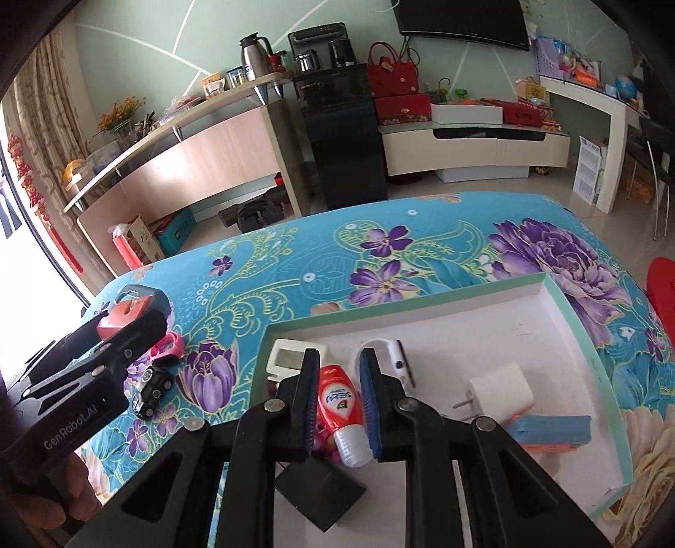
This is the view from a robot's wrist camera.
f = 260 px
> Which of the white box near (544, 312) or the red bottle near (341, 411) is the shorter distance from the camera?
the red bottle
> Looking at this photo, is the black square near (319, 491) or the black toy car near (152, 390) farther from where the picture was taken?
the black toy car
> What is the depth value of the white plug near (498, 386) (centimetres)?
~14.8 centimetres
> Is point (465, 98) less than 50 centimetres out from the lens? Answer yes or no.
no
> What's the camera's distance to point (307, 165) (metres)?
~1.398 metres
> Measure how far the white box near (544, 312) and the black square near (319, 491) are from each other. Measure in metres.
~0.255 metres
